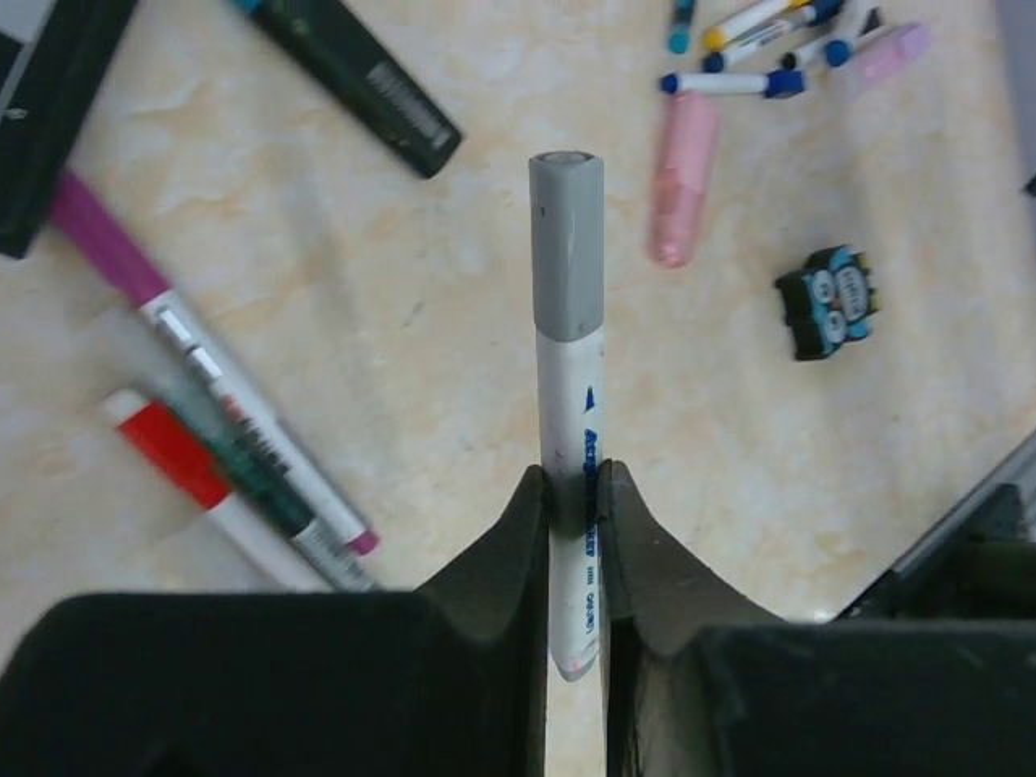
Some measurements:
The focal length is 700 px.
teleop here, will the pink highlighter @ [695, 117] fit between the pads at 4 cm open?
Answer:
Yes
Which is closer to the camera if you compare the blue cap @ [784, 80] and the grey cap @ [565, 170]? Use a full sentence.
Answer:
Between the blue cap @ [784, 80] and the grey cap @ [565, 170], the lens is nearest to the grey cap.
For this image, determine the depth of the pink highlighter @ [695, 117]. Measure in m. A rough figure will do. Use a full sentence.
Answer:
The pink highlighter @ [695, 117] lies at roughly 0.33 m from the camera.
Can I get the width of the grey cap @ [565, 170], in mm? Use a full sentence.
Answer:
The grey cap @ [565, 170] measures 12 mm across.
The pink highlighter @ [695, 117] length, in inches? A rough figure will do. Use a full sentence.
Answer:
The overall length of the pink highlighter @ [695, 117] works out to 3 in.
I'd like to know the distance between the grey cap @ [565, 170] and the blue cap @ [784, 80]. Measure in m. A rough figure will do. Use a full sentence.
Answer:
As the crow flies, the grey cap @ [565, 170] to the blue cap @ [784, 80] is 0.31 m.
